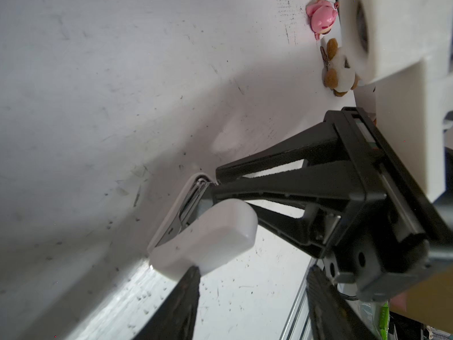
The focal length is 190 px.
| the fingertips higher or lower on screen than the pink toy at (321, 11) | lower |
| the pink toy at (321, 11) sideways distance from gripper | right by 10.7 centimeters |
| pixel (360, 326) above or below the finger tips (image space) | below |
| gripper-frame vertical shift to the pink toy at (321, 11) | up by 14.8 centimeters |
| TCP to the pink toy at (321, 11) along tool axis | 28.8 centimeters |
